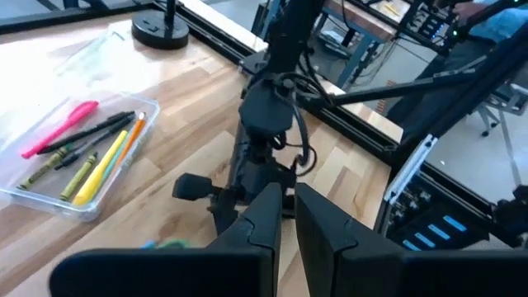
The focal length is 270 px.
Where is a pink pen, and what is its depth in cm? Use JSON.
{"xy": [87, 107], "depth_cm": 42.0}
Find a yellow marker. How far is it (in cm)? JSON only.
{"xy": [83, 197], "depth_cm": 33.5}
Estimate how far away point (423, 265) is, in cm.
3.5
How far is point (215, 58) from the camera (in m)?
0.649
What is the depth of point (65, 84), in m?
0.444
